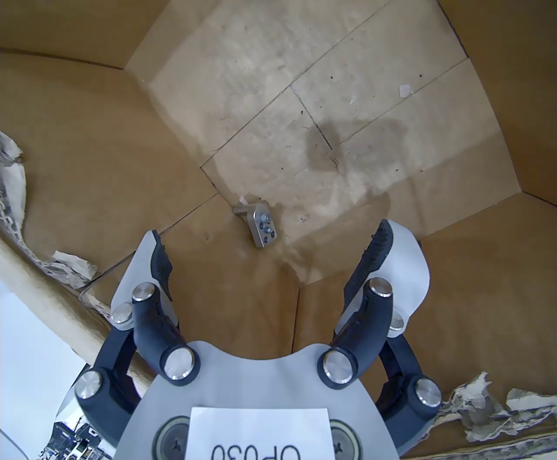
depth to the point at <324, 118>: 41 centimeters
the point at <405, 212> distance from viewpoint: 45 centimeters
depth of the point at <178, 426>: 7 centimeters
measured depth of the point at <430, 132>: 37 centimeters
